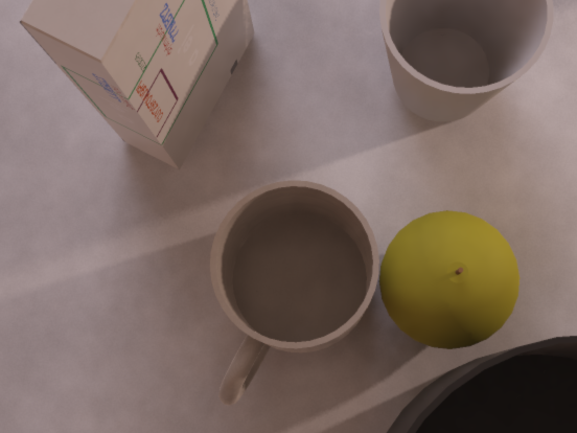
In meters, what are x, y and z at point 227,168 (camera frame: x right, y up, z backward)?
(-0.036, 0.028, -0.516)

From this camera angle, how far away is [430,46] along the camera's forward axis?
1.705 ft

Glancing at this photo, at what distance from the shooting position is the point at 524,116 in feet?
1.685

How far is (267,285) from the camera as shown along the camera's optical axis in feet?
1.636

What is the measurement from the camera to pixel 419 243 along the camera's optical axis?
0.442 m

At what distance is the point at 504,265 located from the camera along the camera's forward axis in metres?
0.439

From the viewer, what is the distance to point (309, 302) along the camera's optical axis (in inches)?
19.52

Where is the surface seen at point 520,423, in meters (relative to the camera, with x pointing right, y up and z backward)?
(0.127, -0.113, -0.479)

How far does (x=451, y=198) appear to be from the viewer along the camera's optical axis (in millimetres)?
507

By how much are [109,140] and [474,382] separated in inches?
9.94

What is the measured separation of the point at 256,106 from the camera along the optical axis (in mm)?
522

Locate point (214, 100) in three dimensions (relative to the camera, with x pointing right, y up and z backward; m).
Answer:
(-0.043, 0.068, -0.518)

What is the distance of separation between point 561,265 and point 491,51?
0.422 feet

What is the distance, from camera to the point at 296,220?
0.505 metres
